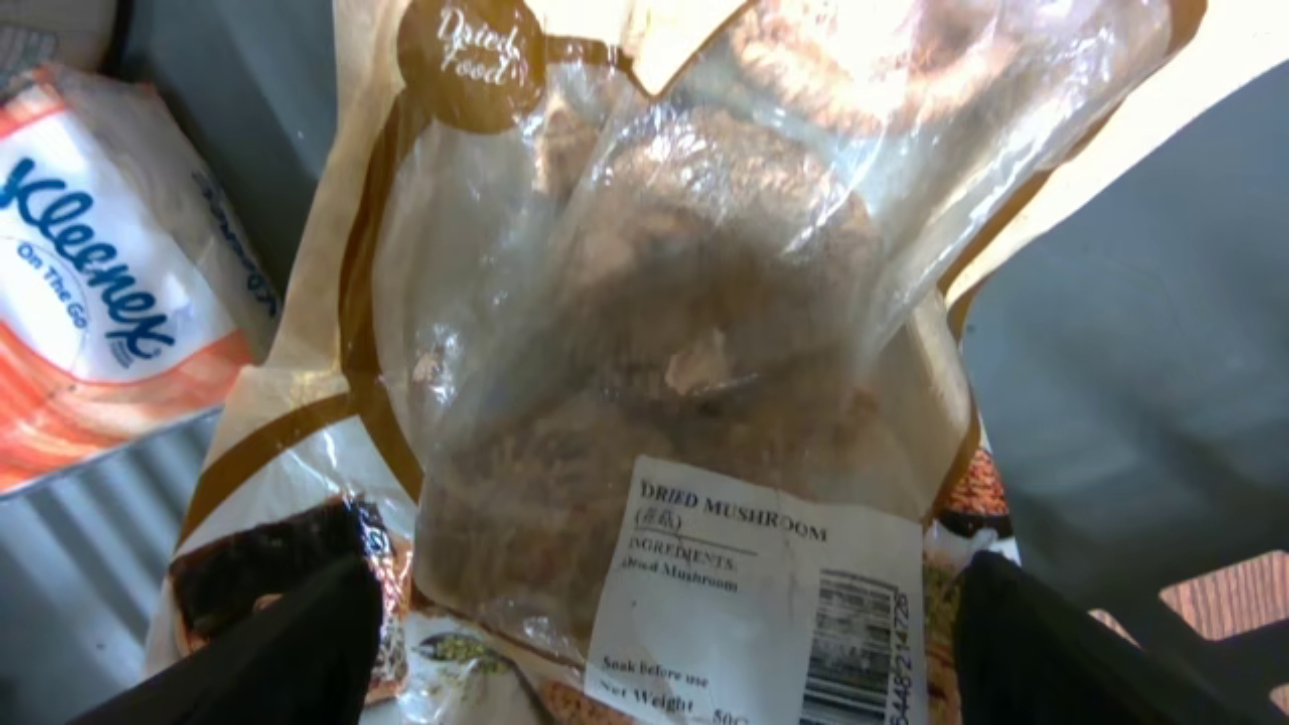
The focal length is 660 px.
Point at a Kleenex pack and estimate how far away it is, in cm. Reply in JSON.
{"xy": [101, 282], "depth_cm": 9.2}
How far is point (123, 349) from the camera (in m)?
0.10
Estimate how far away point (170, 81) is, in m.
0.11
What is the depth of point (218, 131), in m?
0.11
